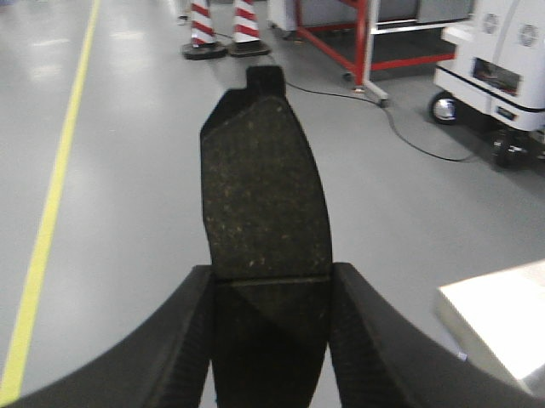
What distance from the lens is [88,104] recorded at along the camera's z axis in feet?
9.29

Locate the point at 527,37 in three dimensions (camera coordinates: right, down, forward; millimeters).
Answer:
(1082, -647, 1785)

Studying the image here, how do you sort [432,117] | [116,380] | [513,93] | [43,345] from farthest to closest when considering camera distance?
[432,117], [513,93], [43,345], [116,380]

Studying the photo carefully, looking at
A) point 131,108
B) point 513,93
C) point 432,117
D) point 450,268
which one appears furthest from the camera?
point 131,108

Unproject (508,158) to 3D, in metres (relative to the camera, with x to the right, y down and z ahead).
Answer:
(1.151, -0.155, 2.054)

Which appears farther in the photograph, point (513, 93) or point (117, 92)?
point (117, 92)

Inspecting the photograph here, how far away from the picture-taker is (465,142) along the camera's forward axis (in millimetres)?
2317

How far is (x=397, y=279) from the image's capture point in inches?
58.85

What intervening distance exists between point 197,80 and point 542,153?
7.569 ft

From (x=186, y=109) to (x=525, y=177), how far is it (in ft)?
6.49

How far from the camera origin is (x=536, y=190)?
1.93 metres

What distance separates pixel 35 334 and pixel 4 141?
152.9cm

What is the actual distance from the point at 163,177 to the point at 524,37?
5.706ft

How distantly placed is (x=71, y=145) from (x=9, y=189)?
44.5 centimetres

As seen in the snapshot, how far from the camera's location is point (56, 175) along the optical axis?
210.0 centimetres

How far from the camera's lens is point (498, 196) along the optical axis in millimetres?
1900

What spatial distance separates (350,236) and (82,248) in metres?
1.06

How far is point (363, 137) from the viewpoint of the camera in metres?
2.41

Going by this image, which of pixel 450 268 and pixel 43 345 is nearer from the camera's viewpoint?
pixel 43 345

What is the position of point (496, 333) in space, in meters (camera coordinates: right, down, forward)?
(0.198, 0.127, 0.372)

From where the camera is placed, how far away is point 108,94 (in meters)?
2.99

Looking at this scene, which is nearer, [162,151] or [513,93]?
[513,93]

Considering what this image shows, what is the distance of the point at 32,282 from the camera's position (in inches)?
59.24
